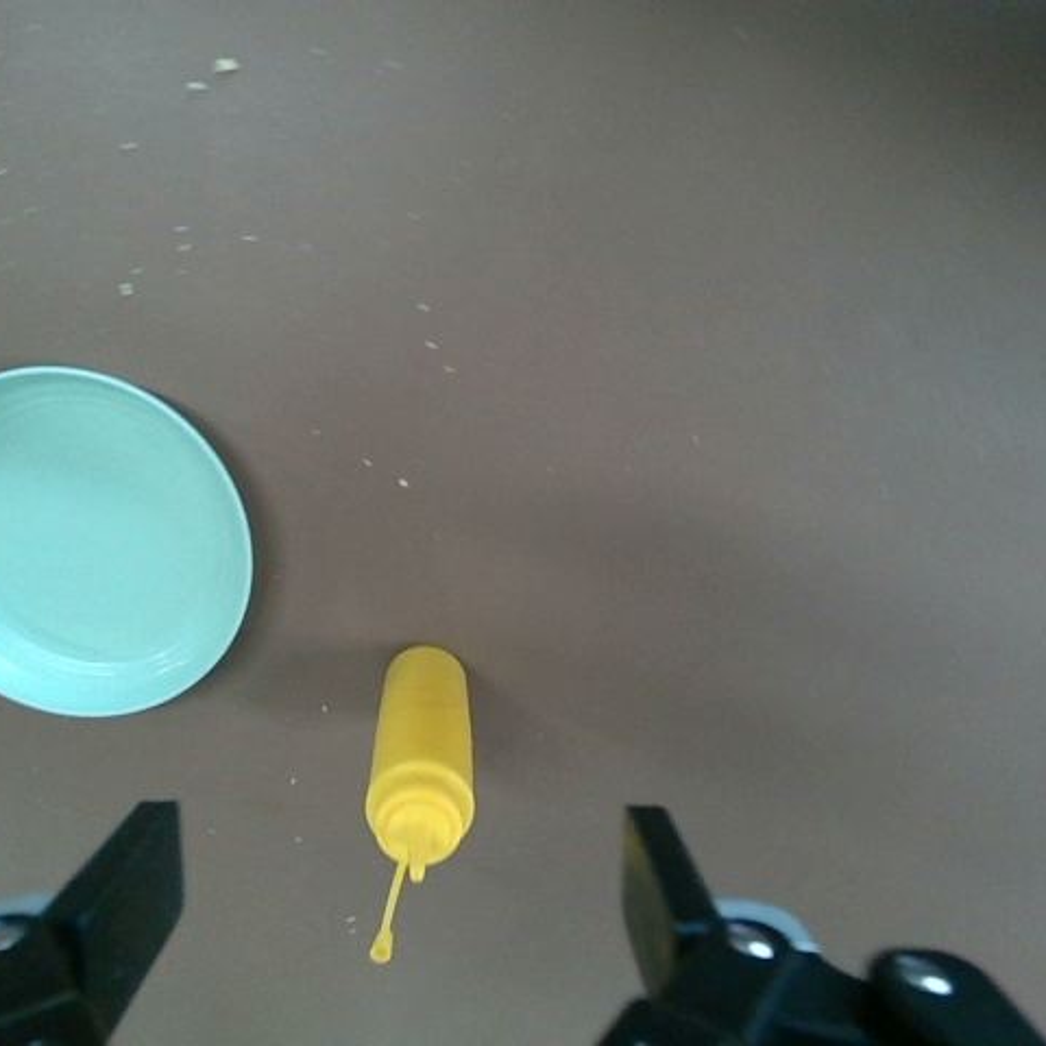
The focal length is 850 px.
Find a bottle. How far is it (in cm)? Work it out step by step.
Position in the image: (419, 763)
Opposite edges: (364, 805), (473, 800)
Apparent size = √((473 − 364)² + (805 − 800)²) = 109 px
True size ≈ 4.8 cm
Depth = focal length × true size ÷ apparent size = 850 × 4.8 ÷ 109 = 37.4 cm
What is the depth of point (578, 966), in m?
0.560
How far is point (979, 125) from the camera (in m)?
0.424
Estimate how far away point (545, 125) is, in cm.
42.5
